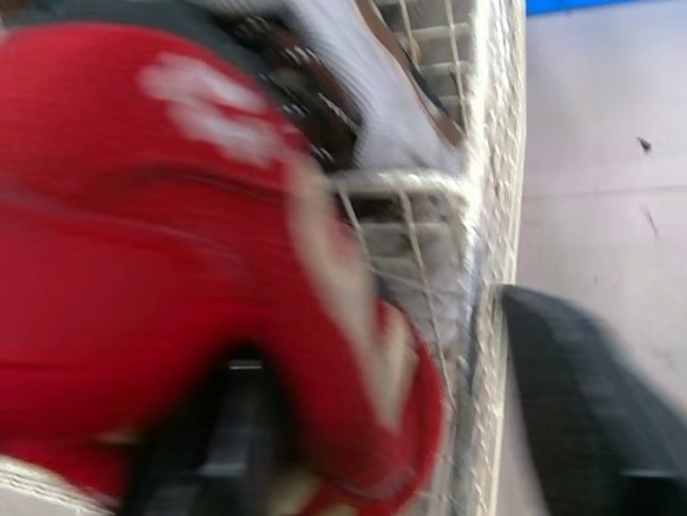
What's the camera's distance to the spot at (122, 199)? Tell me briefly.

It's roughly 64 mm from the lens.

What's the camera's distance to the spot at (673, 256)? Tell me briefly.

It's roughly 226 mm from the lens.

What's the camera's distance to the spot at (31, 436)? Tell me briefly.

It's roughly 60 mm from the lens.

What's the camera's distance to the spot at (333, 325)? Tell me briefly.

It's roughly 70 mm from the lens.

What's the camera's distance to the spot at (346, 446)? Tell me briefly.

It's roughly 76 mm from the lens.

